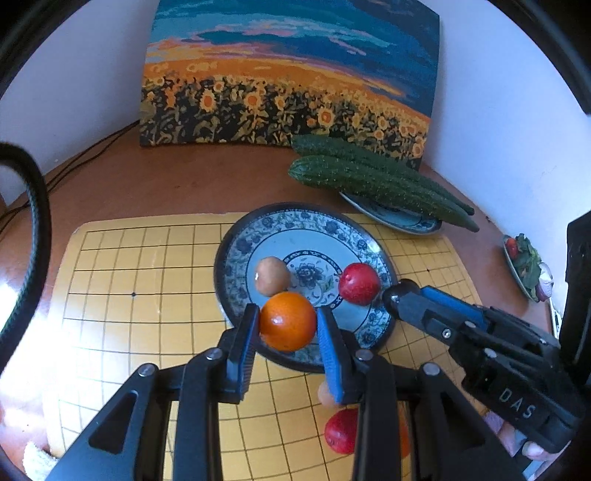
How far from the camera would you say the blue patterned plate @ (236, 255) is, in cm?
17.1
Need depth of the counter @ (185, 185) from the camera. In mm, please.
226
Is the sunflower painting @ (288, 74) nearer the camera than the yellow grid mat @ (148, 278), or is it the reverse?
yellow grid mat
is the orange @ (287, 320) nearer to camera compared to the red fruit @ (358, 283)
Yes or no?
Yes
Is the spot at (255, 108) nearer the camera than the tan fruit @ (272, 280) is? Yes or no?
No
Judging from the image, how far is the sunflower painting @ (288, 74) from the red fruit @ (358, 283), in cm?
29.1
